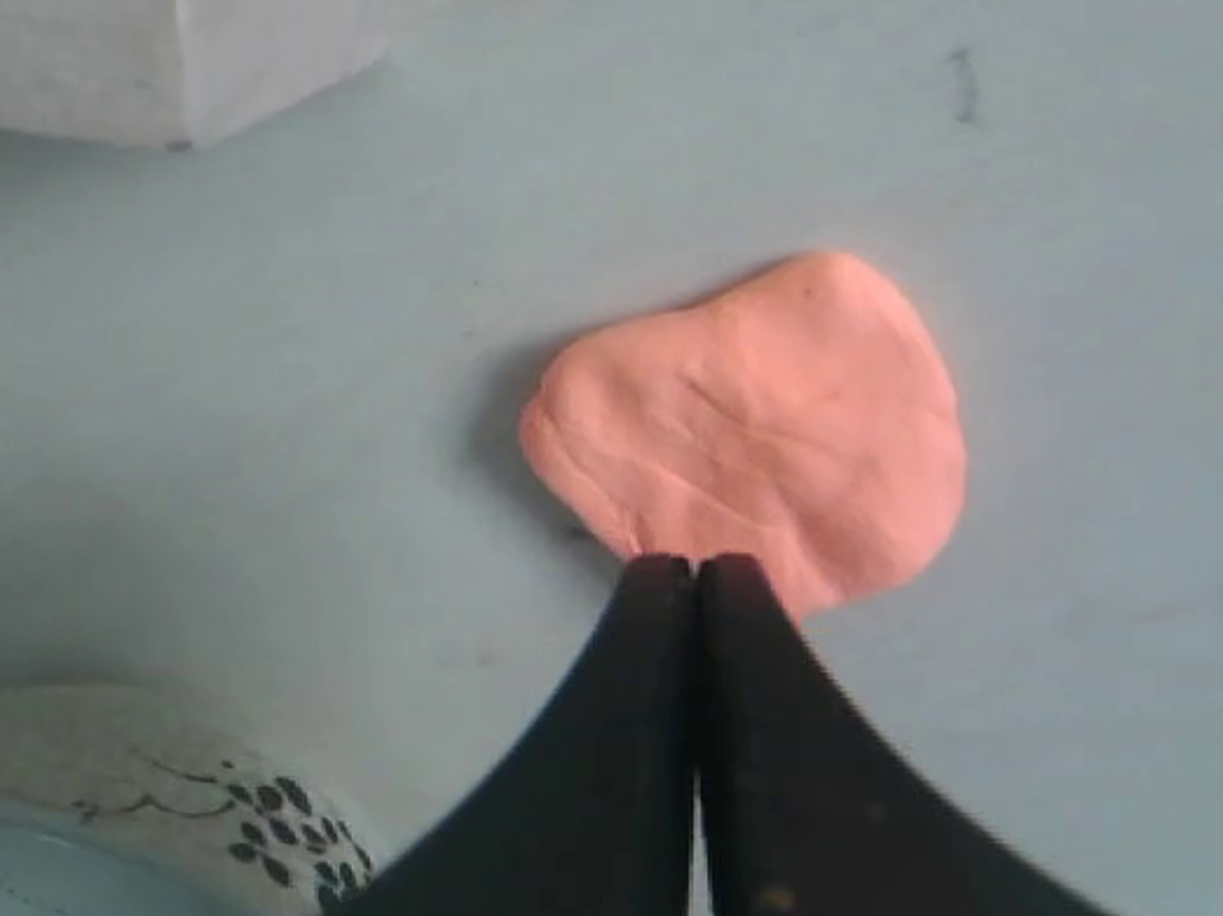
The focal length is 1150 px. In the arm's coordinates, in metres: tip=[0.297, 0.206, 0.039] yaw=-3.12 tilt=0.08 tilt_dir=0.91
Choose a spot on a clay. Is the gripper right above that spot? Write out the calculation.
Clay: at (774, 422)
Spot straight below the gripper: (711, 403)
Offset right in the image ≈ 0.009 m
Offset up in the image ≈ -0.002 m
Image right, in the arm's axes = (cos(yaw), sin(yaw)) = (cos(-3.12), sin(-3.12)) = (-1.000, -0.022)
Image up, in the arm's axes = (-sin(yaw), cos(yaw)) = (0.022, -1.000)
Move = offset right × image right + offset up × image up = 0.009 × (-1.000, -0.022) + (-0.002) × (0.022, -1.000) = (-0.009, 0.002) m
Goal = tip + move = (0.297, 0.206) + (-0.009, 0.002) = (0.288, 0.208) m
Length of the move = √((-0.009)² + 0.002²) = 0.009 m
Lined up (within 0.02 m)? 0.009 < 0.02, so yes
